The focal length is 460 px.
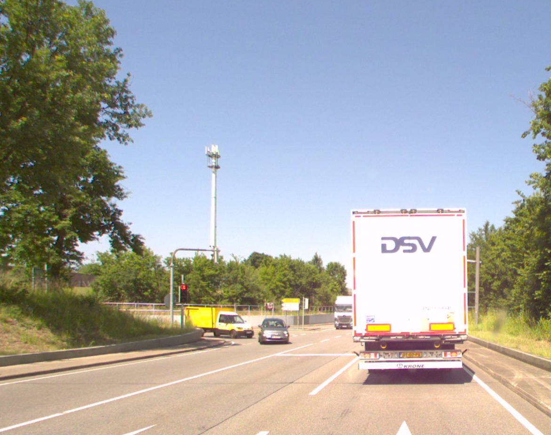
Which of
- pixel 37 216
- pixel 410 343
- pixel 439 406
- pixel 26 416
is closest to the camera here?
pixel 439 406

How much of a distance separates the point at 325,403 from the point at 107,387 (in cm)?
568

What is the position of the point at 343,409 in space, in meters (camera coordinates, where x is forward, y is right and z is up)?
(7.23, 1.07, -3.12)

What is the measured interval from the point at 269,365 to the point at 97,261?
51.9m

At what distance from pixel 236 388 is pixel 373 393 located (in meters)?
3.10

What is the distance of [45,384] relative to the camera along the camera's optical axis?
12132 millimetres

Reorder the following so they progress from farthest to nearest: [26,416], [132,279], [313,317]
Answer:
[313,317] → [132,279] → [26,416]

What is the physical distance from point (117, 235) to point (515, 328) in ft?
80.0

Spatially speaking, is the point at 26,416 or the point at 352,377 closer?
the point at 26,416

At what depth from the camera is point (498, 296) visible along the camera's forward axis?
30389mm

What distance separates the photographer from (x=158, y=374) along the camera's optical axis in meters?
13.6

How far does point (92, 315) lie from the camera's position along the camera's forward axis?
24653 millimetres

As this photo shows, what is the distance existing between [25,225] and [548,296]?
2882cm

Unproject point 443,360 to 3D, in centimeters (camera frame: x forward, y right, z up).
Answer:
(1125, 442, -370)

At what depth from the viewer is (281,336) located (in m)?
26.5

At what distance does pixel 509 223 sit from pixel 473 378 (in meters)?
24.6

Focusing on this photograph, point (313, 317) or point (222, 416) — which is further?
point (313, 317)

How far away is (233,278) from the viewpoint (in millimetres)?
65424

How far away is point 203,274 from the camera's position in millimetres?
61899

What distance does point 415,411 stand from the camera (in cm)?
660

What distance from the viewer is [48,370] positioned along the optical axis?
1442cm

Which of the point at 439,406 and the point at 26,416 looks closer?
the point at 439,406

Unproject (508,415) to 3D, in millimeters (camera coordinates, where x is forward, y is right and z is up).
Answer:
(5918, 3445, -2897)
